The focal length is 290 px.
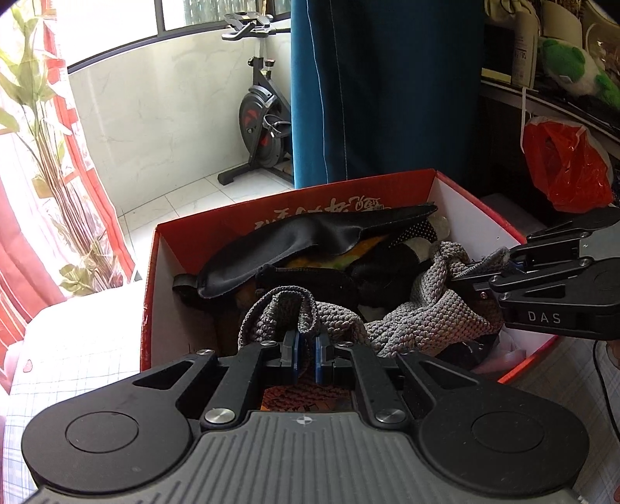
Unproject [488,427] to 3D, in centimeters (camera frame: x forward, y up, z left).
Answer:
(4.7, -3.7, -4.1)

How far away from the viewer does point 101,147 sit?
4.330 ft

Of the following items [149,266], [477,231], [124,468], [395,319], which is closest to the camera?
[124,468]

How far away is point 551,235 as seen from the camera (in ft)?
0.498

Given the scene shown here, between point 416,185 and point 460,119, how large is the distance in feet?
0.602

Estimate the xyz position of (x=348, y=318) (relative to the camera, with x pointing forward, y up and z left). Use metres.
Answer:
(0.156, -0.031, -0.024)

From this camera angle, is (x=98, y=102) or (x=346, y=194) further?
(x=98, y=102)

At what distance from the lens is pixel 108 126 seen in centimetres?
127.8

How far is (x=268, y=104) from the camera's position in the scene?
131.4 cm

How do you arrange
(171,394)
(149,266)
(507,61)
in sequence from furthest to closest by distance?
(507,61) > (149,266) > (171,394)

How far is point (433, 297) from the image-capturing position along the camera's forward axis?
184 millimetres

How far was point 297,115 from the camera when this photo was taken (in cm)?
38.9

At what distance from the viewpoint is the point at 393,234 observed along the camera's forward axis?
0.757 feet

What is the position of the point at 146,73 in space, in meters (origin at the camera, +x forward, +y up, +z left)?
(1.244, 1.106, 0.932)

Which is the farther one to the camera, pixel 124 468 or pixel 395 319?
pixel 395 319

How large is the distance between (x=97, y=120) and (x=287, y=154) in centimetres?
117.8

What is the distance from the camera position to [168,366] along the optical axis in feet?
0.262

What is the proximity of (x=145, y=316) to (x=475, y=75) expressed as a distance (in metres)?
0.492

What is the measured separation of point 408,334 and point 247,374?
0.387ft

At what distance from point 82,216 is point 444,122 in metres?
0.804

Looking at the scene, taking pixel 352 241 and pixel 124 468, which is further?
pixel 352 241

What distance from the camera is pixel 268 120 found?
1.247 metres

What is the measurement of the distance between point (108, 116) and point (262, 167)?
3.462 ft
